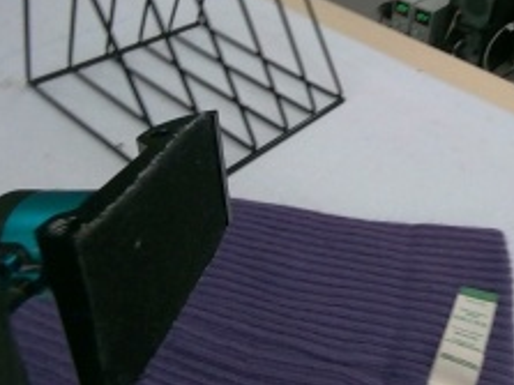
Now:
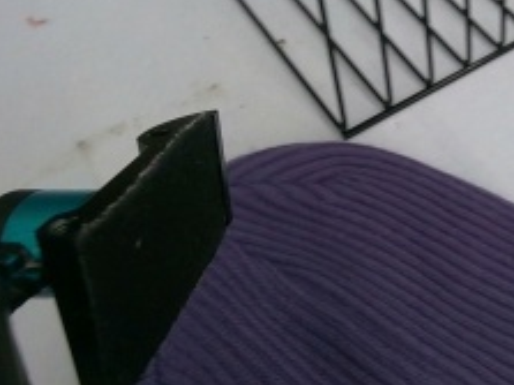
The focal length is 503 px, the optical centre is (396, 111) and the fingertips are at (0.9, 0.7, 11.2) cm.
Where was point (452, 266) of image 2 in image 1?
[278, 265]
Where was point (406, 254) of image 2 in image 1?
[236, 266]
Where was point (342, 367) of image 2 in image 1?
[182, 363]
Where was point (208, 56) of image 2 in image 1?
[49, 169]
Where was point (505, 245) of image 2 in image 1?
[323, 241]
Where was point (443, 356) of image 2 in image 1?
[274, 333]
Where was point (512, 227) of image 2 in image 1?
[328, 228]
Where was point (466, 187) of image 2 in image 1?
[286, 209]
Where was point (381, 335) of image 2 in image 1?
[216, 330]
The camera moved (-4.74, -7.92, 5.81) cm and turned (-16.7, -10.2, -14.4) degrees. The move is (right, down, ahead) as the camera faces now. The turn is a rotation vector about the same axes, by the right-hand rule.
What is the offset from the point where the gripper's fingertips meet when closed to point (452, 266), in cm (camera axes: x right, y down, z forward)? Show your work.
Match in image 1: (278, 265)
Lens distortion: small
With the camera's turn undone = (278, 265) rotated by (16.7, 10.2, 14.4) degrees = (358, 92)
Shift in y = 92 - 266 = -174 px
Pixels from centre = 92 - 111 = -19 px
Depth = (focal length * move down - pixels from centre * move ahead) / shift = (503 * (-7.92) - (-19) * 5.81) / (-174) = (-3983.76 - (-110.39)) / (-174) = -3873.37 / (-174) = 22.3 cm
Right of the camera = (x - centre x) * depth / focal length = (452 - 396) * 22.3 / 503 = 2.5 cm
Down from the camera = (y - centre y) * depth / focal length = (266 - 111) * 22.3 / 503 = 6.9 cm
From the fingertips = (right, down, depth) - fingertips = (2.5, 6.9, 22.3) - (0.9, 0.7, 11.2) = (1.6, 6.2, 11.1) cm
Would closing now pinch that exact spot? no
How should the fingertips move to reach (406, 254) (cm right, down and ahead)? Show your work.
Match in image 1: (236, 266)
Lens distortion: small
With the camera's turn undone = (236, 266) rotated by (16.7, 10.2, 14.4) degrees = (321, 83)
Shift in y = 83 - 254 = -171 px
Pixels from centre = 83 - 111 = -28 px
Depth = (focal length * move down - pixels from centre * move ahead) / shift = (503 * (-7.92) - (-28) * 5.81) / (-171) = (-3983.76 - (-162.68)) / (-171) = -3821.08 / (-171) = 22.3 cm
Right of the camera = (x - centre x) * depth / focal length = (406 - 396) * 22.3 / 503 = 0.4 cm
Down from the camera = (y - centre y) * depth / focal length = (254 - 111) * 22.3 / 503 = 6.3 cm
From the fingertips = (right, down, depth) - fingertips = (0.4, 6.3, 22.3) - (0.9, 0.7, 11.2) = (-0.5, 5.6, 11.1) cm
Would closing now pinch that exact spot? no
